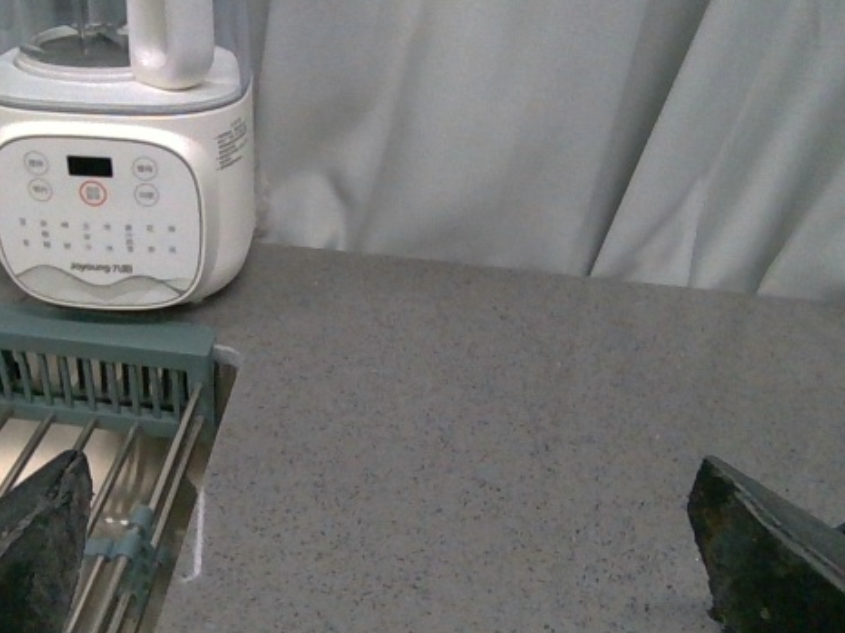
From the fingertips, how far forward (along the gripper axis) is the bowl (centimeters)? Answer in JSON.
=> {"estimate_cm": null}
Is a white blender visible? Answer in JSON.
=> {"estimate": true}
